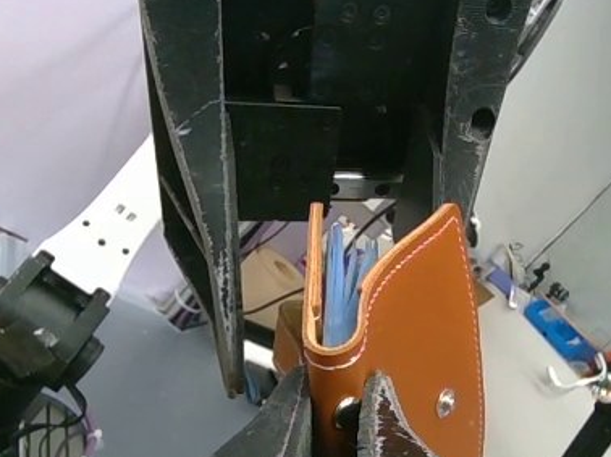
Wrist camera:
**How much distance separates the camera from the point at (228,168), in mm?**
approximately 178 mm

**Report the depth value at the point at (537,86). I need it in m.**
approximately 2.581 m

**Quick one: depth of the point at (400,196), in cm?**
approximately 22.8 cm

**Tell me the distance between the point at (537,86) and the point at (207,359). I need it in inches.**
approximately 86.6 in

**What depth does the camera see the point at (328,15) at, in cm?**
approximately 19.2 cm

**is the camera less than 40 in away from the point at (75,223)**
yes

